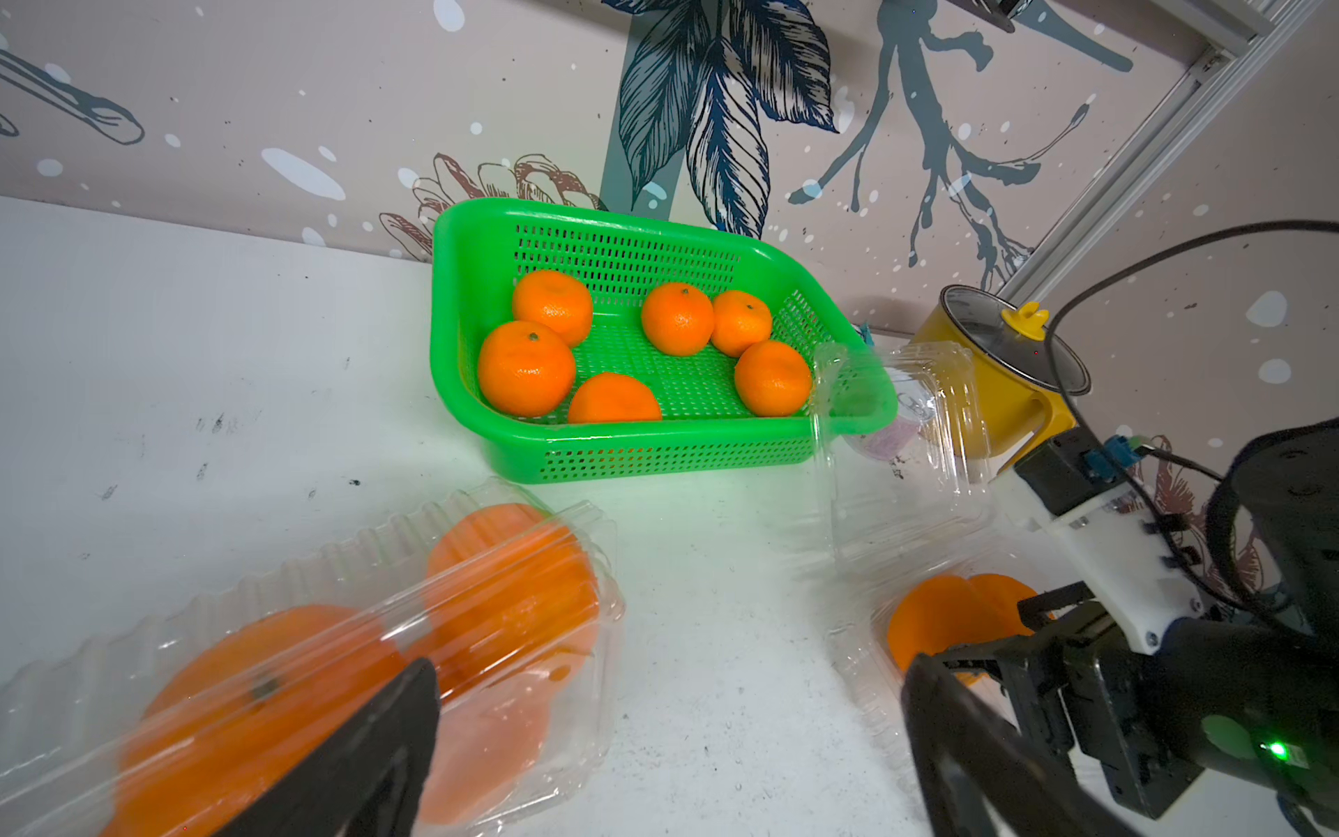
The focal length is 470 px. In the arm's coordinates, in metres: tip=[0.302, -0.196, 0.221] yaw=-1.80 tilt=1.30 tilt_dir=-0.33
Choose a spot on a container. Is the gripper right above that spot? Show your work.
Container: at (392, 626)
Going straight down, the gripper lands at: (530, 832)
Error right in the image ≈ -0.070 m
Error up in the image ≈ 0.034 m
Image right, in the arm's axes = (cos(yaw), sin(yaw)) = (cos(-1.80), sin(-1.80)) = (-0.227, -0.974)
Image up, in the arm's axes = (-sin(yaw), cos(yaw)) = (0.974, -0.227)
Move = error right × image right + error up × image up = -0.070 × (-0.227, -0.974) + 0.034 × (0.974, -0.227) = (0.049, 0.060) m
Target = tip + move = (0.302, -0.196) + (0.049, 0.060) = (0.351, -0.136) m
Length of the move = √(0.049² + 0.060²) = 0.077 m
Lined up (within 0.02 m)? 0.077 ≥ 0.02, so no
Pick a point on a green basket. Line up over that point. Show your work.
Green basket: at (499, 239)
Going straight down, the gripper lands at: (530, 832)
Error right in the image ≈ -0.115 m
Error up in the image ≈ 0.379 m
Image right, in the arm's axes = (cos(yaw), sin(yaw)) = (cos(-1.80), sin(-1.80)) = (-0.227, -0.974)
Image up, in the arm's axes = (-sin(yaw), cos(yaw)) = (0.974, -0.227)
Move = error right × image right + error up × image up = -0.115 × (-0.227, -0.974) + 0.379 × (0.974, -0.227) = (0.395, 0.026) m
Target = tip + move = (0.302, -0.196) + (0.395, 0.026) = (0.697, -0.170) m
Length of the move = √(0.395² + 0.026²) = 0.396 m
Already lined up (within 0.02 m)? 0.396 ≥ 0.02, so no
